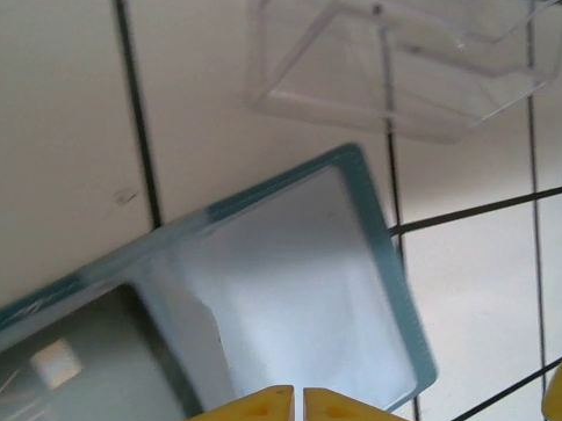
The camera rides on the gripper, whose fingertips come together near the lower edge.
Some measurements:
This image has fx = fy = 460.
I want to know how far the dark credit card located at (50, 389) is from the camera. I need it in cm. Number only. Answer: 12.9
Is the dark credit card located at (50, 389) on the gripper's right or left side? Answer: left
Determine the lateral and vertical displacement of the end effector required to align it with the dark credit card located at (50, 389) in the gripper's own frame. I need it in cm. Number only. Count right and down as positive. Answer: -7.0, 2.3
